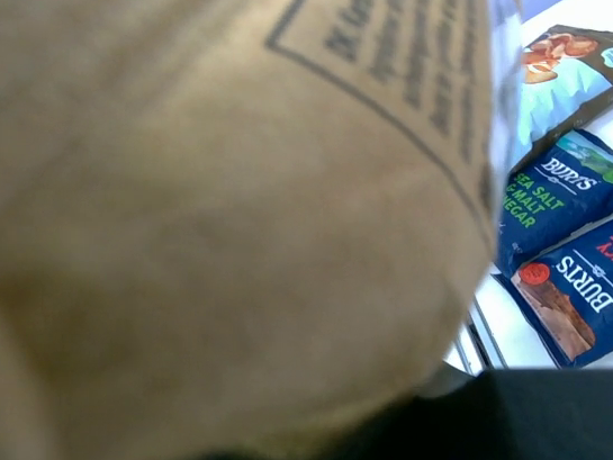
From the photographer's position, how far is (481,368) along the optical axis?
457 millimetres

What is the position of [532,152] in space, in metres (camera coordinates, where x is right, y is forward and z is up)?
(0.281, 0.542, 0.096)

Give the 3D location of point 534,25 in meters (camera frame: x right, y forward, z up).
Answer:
(0.393, 0.747, 0.352)

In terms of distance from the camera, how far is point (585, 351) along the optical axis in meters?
0.390

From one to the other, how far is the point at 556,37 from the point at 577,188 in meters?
0.244

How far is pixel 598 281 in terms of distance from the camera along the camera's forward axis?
41.6 centimetres

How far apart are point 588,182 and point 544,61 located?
0.188 meters

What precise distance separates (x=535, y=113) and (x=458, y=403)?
58.4 cm

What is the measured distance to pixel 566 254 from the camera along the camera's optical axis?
46.1 centimetres

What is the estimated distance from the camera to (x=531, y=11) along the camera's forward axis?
783mm

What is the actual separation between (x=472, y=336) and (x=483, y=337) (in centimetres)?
1.2

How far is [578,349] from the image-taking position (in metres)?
0.395

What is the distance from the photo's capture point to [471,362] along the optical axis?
1.536ft

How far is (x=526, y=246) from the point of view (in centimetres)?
47.9

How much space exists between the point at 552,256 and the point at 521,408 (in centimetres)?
50.8

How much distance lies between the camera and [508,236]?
0.495m

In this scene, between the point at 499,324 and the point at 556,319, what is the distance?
0.199 feet

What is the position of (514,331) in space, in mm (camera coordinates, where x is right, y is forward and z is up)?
(220, 461, -107)
